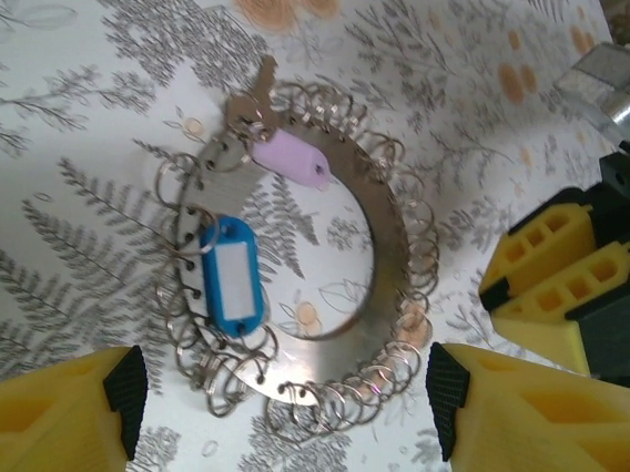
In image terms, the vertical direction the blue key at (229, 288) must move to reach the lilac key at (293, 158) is up.
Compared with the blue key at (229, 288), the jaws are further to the right in the image.
